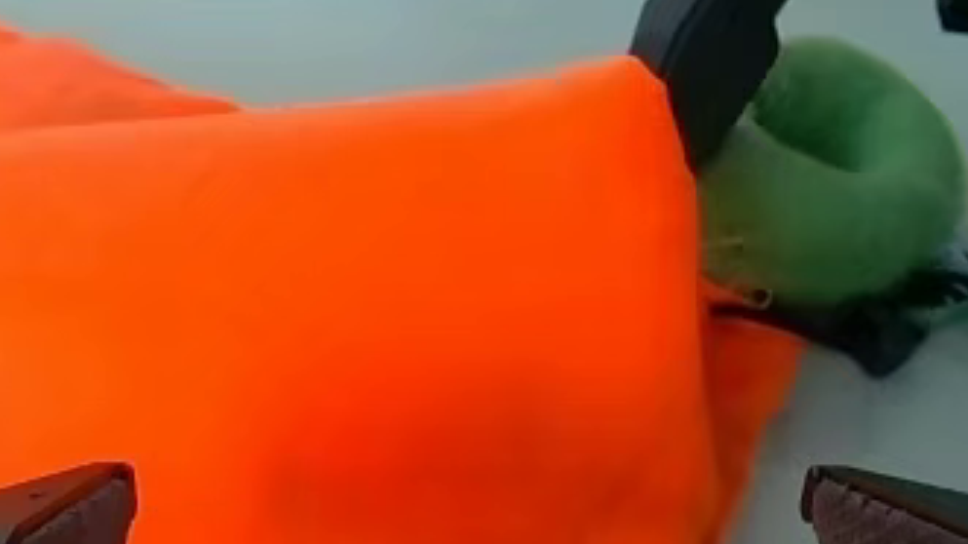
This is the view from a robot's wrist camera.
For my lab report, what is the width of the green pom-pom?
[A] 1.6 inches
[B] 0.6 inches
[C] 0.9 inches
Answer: A
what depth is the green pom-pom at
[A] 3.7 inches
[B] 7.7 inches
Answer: B
